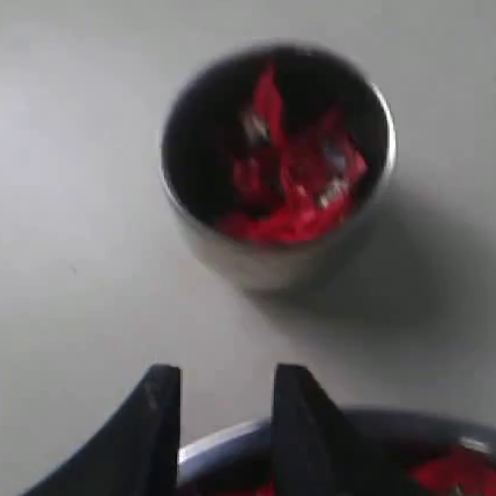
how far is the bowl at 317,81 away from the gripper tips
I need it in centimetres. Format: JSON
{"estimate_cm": 10.0}
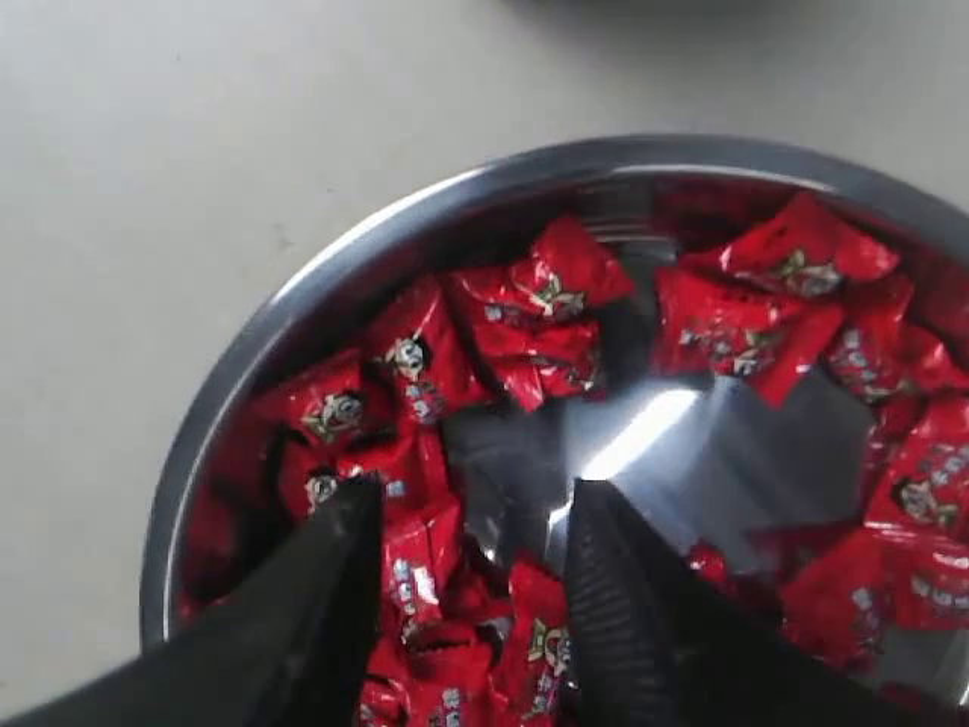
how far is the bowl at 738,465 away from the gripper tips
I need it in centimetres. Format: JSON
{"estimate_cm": 10.2}
